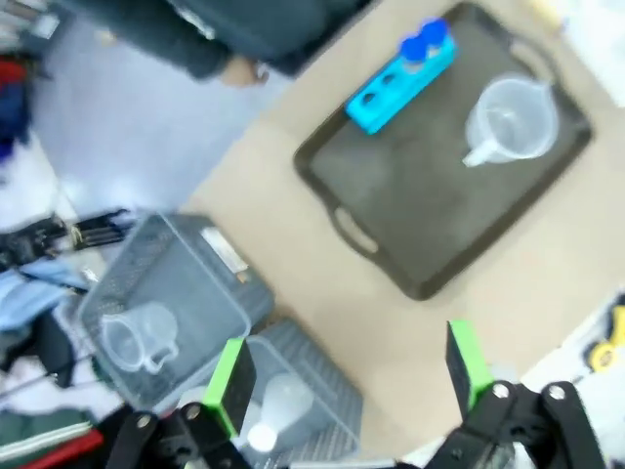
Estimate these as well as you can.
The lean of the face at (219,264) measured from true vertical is 7°.
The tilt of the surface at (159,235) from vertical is 2°.
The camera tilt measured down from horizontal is 74°.
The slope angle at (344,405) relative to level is 85°.
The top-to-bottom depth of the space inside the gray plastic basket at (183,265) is 122 mm.
